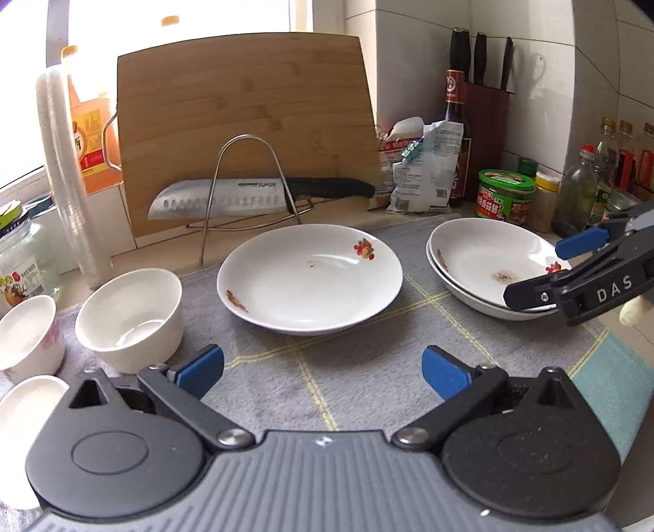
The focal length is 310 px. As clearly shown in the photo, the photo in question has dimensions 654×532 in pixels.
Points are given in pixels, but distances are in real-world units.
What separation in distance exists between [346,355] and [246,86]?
1.121 ft

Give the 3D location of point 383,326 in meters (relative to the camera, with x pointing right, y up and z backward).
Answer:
(0.054, -0.047, -0.275)

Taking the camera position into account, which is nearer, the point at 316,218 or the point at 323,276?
the point at 323,276

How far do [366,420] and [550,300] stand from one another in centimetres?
14.6

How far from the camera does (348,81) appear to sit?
14.88 inches

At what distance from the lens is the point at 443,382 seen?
0.380ft

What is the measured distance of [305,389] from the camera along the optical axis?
0.724 ft

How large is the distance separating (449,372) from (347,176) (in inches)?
13.79

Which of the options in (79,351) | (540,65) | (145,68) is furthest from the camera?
(540,65)

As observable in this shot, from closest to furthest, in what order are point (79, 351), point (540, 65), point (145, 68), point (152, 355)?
point (152, 355) → point (79, 351) → point (145, 68) → point (540, 65)

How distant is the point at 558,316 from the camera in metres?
0.266

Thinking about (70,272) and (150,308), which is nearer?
(150,308)

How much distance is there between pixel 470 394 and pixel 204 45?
0.446 meters

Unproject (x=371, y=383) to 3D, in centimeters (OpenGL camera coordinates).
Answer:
(3.6, -8.3, -22.4)

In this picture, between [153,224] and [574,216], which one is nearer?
[153,224]

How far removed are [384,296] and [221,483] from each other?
24.1cm

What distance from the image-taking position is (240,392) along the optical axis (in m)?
0.217

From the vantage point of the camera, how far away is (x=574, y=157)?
15.03 inches

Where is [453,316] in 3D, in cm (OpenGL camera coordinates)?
(12.7, -4.1, -28.1)

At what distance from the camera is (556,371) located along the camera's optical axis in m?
0.074

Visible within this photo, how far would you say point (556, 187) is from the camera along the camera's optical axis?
1.277 feet

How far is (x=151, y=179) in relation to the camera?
1.027 ft

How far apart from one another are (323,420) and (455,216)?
0.384 meters
